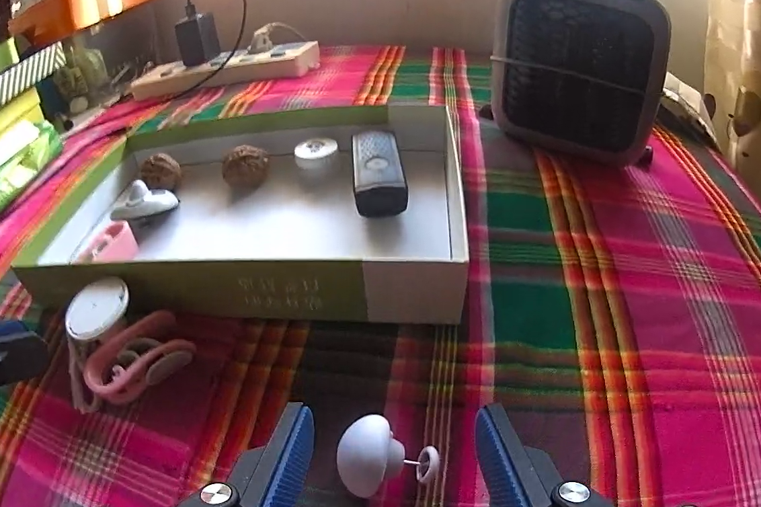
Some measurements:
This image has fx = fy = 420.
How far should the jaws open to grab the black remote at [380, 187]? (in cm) 2.5 centimetres.
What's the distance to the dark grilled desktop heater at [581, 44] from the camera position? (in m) 0.195 metres.
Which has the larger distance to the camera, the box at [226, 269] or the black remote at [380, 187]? The black remote.
